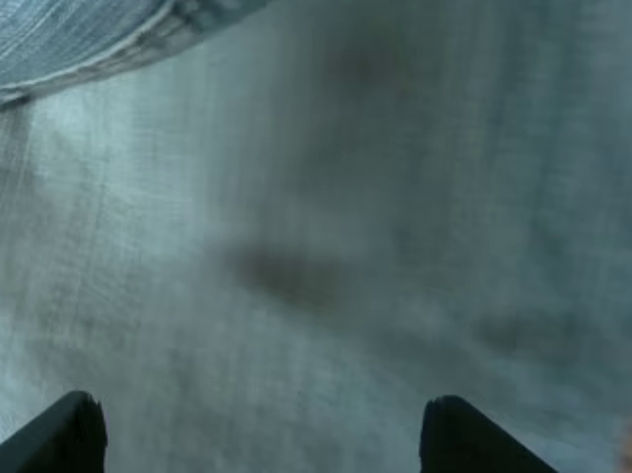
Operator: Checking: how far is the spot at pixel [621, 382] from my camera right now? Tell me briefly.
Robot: Somewhere near 12 cm.
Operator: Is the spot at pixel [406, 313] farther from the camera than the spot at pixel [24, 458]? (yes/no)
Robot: yes
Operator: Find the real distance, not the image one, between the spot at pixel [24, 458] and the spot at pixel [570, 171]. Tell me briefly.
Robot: My estimate is 10 cm.
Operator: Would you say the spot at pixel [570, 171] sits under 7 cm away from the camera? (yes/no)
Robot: no
